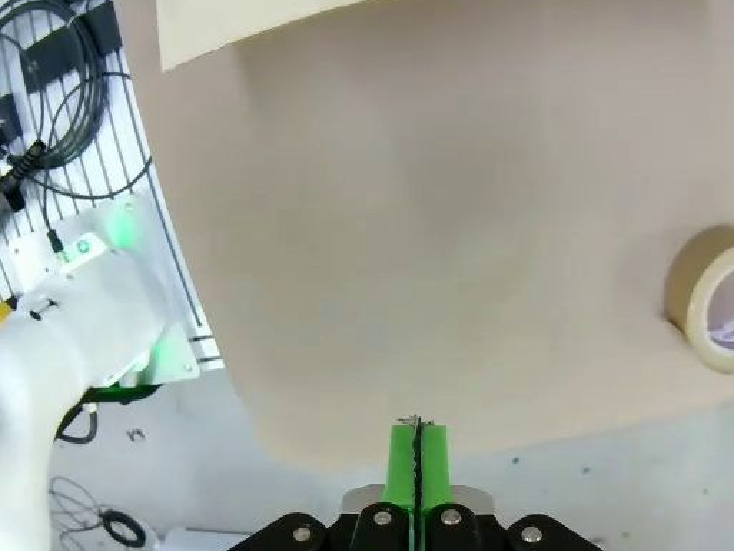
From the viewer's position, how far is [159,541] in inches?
68.86

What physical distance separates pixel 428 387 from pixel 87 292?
361 mm

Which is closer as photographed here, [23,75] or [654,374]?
[654,374]

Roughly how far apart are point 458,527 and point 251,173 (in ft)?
1.12

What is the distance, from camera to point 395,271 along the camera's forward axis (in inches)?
15.91

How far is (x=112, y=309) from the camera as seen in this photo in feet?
1.67

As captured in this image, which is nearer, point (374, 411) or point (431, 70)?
point (431, 70)

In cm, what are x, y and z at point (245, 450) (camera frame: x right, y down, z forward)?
(-37.8, 53.0, 150.0)

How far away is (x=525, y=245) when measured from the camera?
1.262 feet

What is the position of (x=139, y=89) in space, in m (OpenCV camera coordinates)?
(-0.185, -0.153, 0.377)

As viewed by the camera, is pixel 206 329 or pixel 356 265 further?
pixel 206 329

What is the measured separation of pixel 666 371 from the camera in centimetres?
40.4

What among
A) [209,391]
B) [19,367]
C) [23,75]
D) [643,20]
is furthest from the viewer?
[209,391]

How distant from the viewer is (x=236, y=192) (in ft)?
1.30

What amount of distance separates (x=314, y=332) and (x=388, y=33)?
24.4 centimetres

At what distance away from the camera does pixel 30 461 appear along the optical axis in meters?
0.35

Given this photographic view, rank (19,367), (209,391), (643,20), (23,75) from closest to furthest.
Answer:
(643,20), (19,367), (23,75), (209,391)

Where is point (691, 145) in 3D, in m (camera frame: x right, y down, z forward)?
(0.250, -0.106, 0.339)

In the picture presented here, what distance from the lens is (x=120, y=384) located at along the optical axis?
0.61m

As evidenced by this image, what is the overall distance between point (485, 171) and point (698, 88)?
7.32 inches

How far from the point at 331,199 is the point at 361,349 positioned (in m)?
0.13

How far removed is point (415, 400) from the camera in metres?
0.44

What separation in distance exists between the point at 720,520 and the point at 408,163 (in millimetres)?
1806
